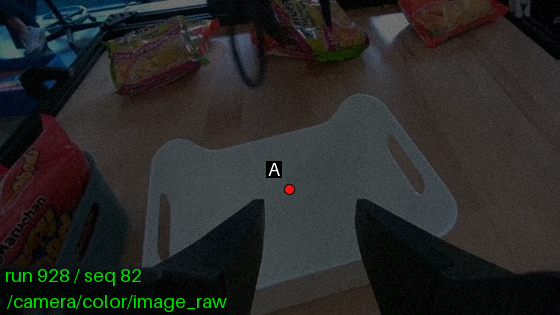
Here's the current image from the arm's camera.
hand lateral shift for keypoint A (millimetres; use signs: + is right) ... -4
